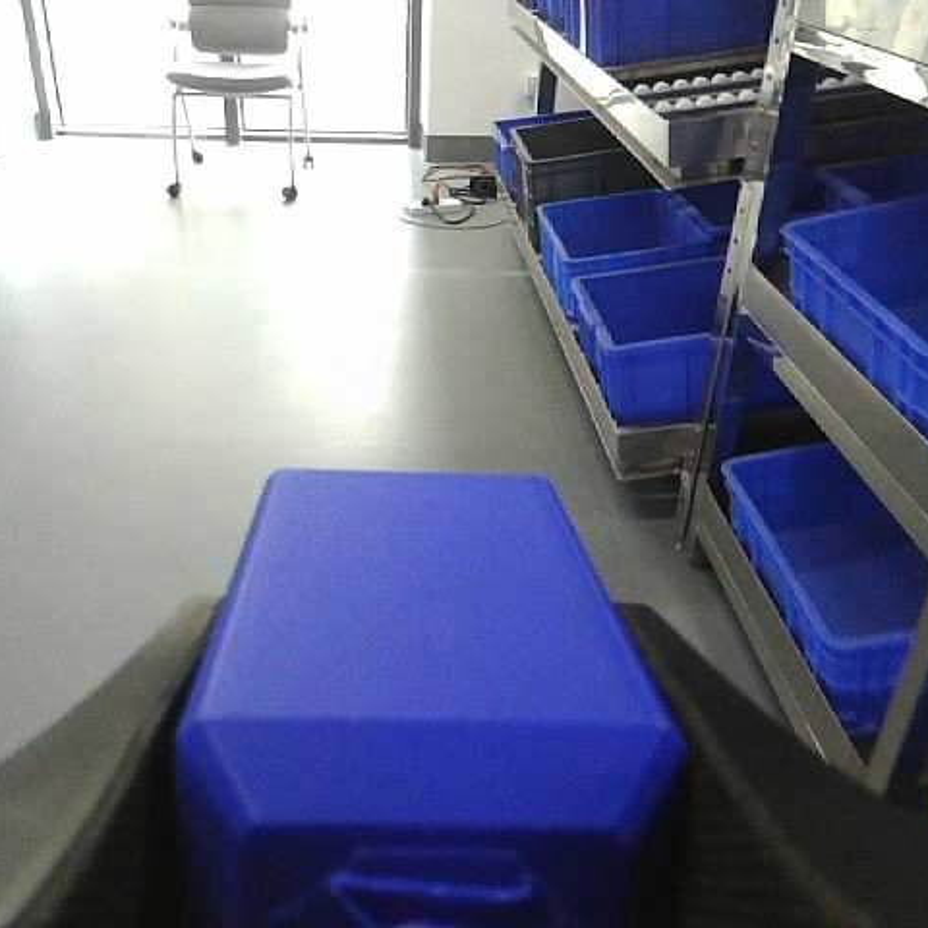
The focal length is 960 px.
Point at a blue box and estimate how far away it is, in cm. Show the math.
Location: (430, 735)
Endpoints: (190, 699), (662, 699)
Size in the image = 662 - 190 = 472 px
Actual size: about 4.4 cm
Depth = focal length * actual size / size in the image = 960 * 4.4 / 472 = 8.9 cm
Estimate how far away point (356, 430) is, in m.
2.122
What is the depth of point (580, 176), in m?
2.444
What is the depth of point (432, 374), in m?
2.357
